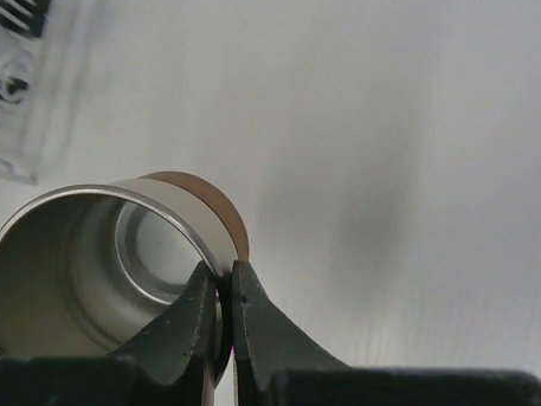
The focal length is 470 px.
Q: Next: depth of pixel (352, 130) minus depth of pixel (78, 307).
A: about 13.1 cm
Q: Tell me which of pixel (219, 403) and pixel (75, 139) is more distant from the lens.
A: pixel (75, 139)
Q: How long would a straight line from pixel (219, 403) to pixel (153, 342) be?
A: about 25.0 cm
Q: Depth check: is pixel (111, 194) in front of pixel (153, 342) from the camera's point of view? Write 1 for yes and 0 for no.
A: 0
